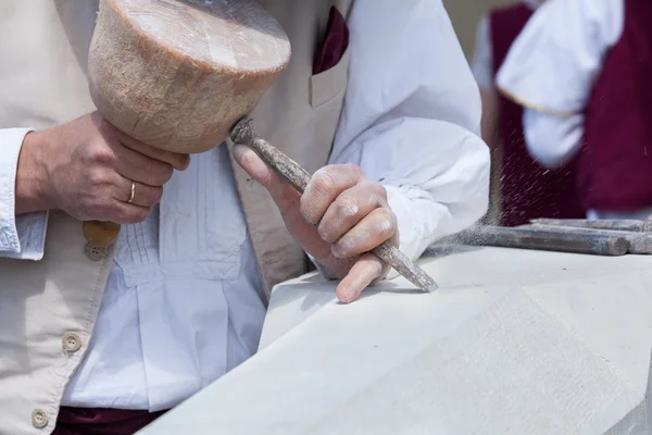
0.1 feet: is the metal tool on stone near column 544, row 240 wider than that?
(1) No
(2) Yes
1
